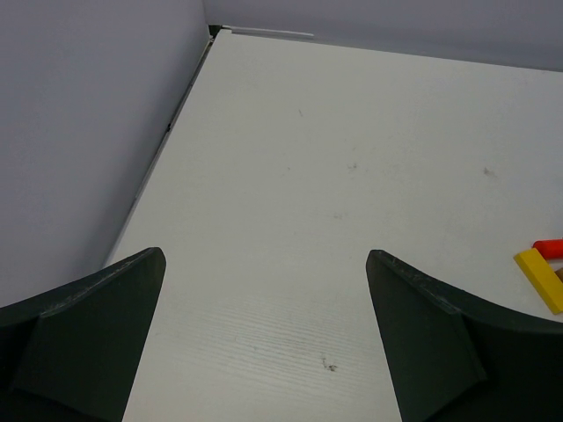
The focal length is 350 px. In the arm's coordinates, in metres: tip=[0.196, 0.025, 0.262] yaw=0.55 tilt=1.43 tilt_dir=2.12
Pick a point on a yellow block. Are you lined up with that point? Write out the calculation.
Yellow block: at (537, 268)
Spot straight below the gripper: (275, 357)
Gap right in the image ≈ 0.309 m
Gap up in the image ≈ 0.095 m
Image right, in the arm's axes = (cos(yaw), sin(yaw)) = (cos(0.55), sin(0.55)) = (0.853, 0.523)
Image up, in the arm's axes = (-sin(yaw), cos(yaw)) = (-0.523, 0.853)
Move = gap right × image right + gap up × image up = 0.309 × (0.853, 0.523) + 0.095 × (-0.523, 0.853) = (0.214, 0.243) m
New position = tip + move = (0.196, 0.025) + (0.214, 0.243) = (0.410, 0.268) m
Length of the move = √(0.214² + 0.243²) = 0.324 m
Lined up (within 0.02 m)? 0.324 ≥ 0.02, so no
